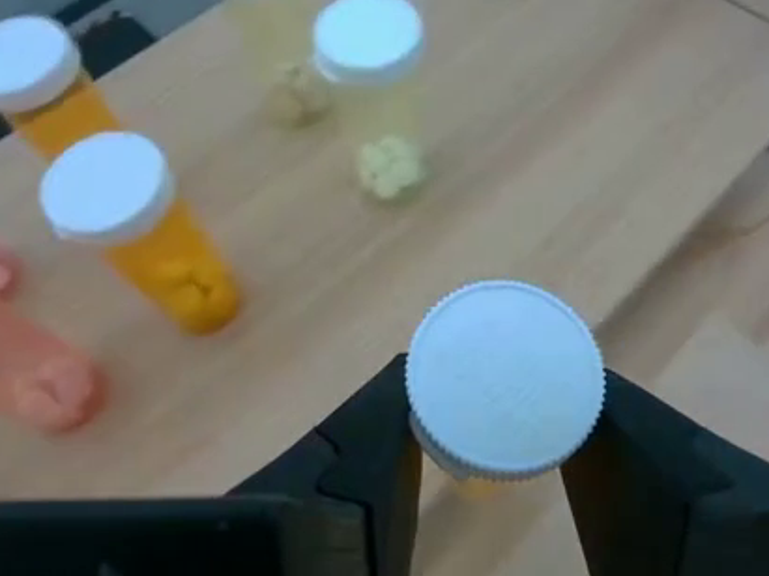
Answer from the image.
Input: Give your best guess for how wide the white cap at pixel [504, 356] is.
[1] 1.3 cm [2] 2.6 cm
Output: 2
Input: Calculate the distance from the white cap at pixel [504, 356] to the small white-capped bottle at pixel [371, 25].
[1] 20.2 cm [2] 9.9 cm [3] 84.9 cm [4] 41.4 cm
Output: 2
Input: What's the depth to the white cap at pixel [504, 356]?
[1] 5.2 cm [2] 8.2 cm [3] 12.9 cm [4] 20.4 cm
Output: 2
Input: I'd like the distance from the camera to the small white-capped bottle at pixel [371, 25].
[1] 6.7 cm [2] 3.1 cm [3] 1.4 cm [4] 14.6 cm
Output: 4
